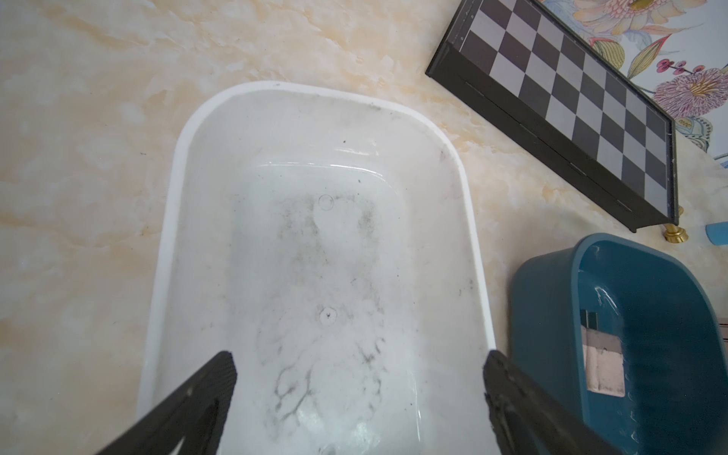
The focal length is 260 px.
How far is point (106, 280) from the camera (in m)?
0.149
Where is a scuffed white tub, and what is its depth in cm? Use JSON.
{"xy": [319, 269], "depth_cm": 18.7}
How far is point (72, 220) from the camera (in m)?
0.151
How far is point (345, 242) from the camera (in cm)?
19.8
